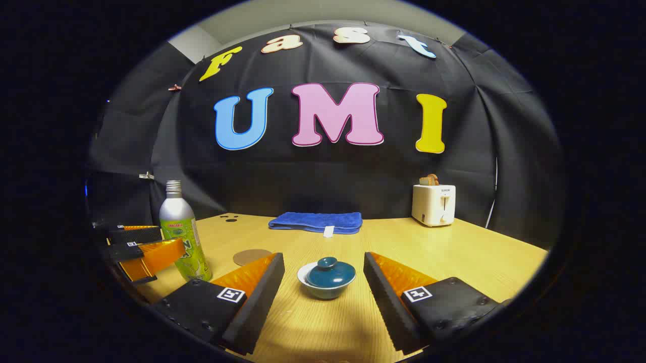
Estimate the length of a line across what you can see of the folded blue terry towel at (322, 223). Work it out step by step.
Actual span ~ 36.0 cm
Endpoints: (268, 223), (362, 223)
Apparent span = 362 - 268 = 94 px
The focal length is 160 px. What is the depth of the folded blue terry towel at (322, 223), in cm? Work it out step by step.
Depth = focal length * actual span / apparent span = 160 * 36.0 / 94 = 61.3 cm
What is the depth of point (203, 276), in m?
0.17
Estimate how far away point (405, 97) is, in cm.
57.1
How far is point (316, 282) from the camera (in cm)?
17.4
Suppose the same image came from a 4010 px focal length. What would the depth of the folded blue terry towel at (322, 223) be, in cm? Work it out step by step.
Depth = focal length * actual span / apparent span = 4010 * 36.0 / 94 = 1535.7 cm
